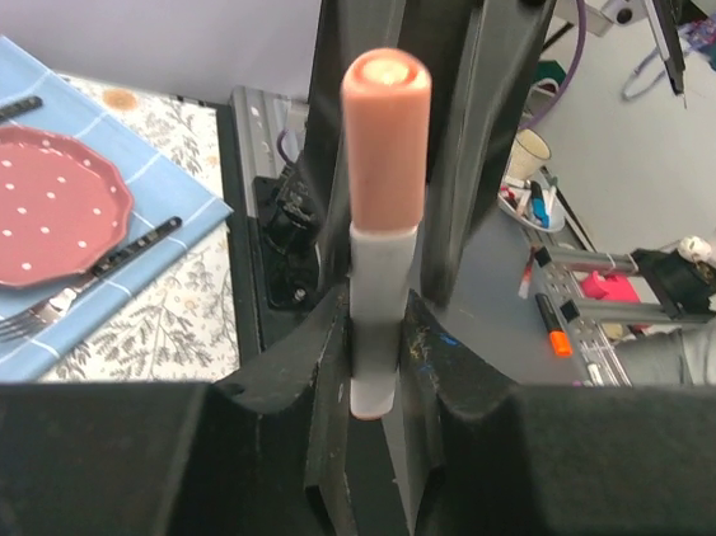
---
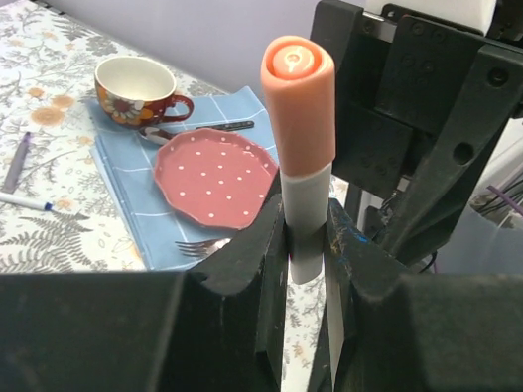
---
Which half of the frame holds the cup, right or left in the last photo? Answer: left
